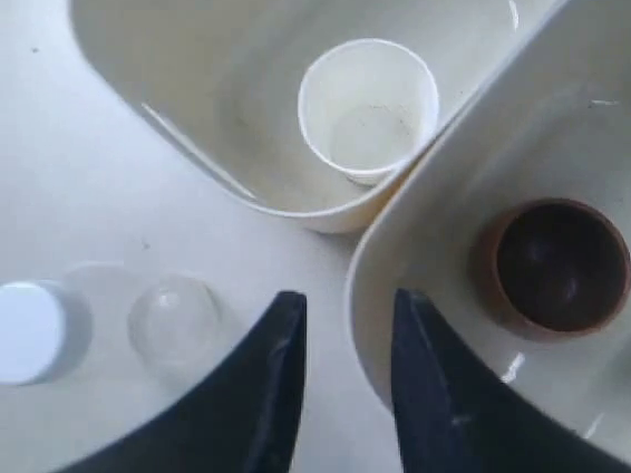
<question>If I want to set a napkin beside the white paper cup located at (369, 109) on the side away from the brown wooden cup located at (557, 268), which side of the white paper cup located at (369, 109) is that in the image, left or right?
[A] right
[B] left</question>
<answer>B</answer>
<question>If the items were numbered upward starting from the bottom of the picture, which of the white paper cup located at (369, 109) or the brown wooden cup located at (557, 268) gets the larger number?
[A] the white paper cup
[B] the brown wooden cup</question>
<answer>A</answer>
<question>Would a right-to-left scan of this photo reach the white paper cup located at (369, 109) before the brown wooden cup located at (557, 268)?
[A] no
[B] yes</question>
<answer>A</answer>
